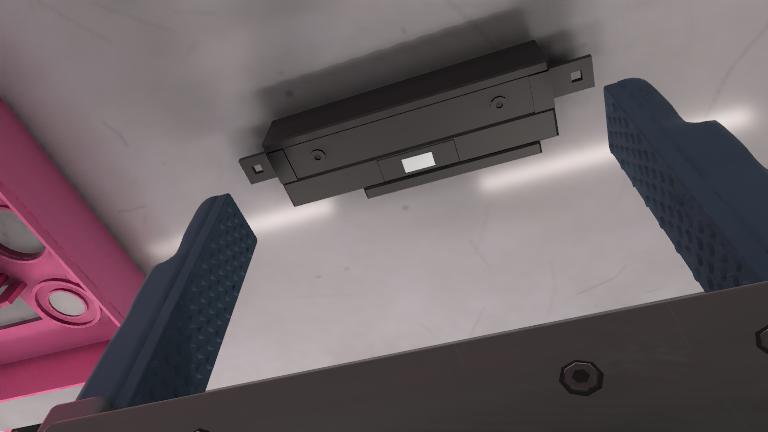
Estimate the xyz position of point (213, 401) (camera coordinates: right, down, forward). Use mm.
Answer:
(-24, 27, 75)

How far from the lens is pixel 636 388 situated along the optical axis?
5.6cm

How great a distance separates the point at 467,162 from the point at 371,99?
3.8 cm

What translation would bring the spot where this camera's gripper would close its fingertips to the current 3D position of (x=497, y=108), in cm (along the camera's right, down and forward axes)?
(2.7, -2.0, 0.6)

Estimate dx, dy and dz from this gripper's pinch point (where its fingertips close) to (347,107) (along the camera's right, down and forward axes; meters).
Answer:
(-0.020, -0.022, 0.018)

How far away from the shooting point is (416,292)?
0.764ft

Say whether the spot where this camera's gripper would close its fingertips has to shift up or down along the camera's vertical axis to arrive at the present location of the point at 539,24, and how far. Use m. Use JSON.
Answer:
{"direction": "up", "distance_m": 0.047}

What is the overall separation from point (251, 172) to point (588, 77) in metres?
0.116

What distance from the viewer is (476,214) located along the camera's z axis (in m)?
0.207

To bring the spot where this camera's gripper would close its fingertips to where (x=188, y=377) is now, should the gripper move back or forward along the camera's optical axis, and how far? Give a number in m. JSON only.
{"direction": "back", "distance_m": 0.036}

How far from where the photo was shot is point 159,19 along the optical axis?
16.6 centimetres

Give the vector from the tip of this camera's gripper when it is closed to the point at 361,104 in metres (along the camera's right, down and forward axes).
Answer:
(-0.015, -0.023, 0.016)

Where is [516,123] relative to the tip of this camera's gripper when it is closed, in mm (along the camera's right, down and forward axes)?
(33, -16, 9)

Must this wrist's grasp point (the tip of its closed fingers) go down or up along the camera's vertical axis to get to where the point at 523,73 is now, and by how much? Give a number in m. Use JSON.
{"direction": "up", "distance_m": 0.029}

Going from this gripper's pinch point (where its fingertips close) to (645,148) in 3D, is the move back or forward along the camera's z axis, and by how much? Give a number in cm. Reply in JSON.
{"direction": "back", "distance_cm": 3.9}

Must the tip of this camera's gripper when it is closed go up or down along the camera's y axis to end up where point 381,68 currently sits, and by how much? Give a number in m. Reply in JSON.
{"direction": "up", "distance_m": 0.036}

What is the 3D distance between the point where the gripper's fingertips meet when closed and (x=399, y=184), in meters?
0.024

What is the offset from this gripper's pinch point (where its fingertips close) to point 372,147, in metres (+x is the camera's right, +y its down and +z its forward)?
(-0.012, -0.009, 0.016)

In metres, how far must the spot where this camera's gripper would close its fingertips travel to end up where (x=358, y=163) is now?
0.026

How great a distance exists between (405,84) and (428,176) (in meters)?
0.031
